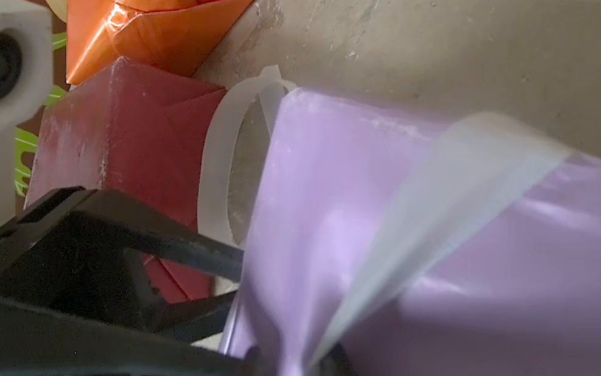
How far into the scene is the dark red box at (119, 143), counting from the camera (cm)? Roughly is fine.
21 centimetres.
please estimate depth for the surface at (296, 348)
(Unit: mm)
104 millimetres.
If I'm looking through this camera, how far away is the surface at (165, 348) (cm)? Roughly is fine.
11 centimetres.
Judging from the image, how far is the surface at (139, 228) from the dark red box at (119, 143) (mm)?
85 millimetres.
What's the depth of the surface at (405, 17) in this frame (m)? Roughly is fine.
0.19 metres.
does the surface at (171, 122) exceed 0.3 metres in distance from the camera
No.
